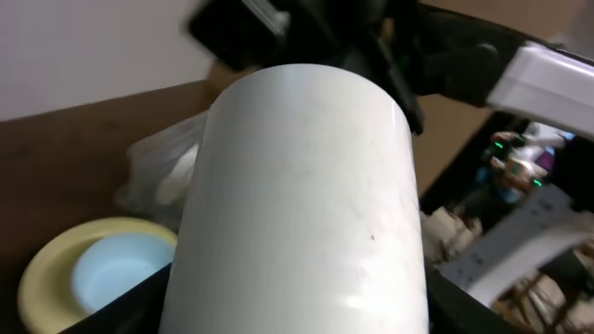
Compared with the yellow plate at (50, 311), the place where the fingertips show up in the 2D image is higher.
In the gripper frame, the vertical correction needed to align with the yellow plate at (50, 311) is 21 cm down.
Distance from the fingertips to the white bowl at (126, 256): 40 cm.
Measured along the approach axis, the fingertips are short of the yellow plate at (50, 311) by 15 cm.
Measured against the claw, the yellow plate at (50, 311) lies left.
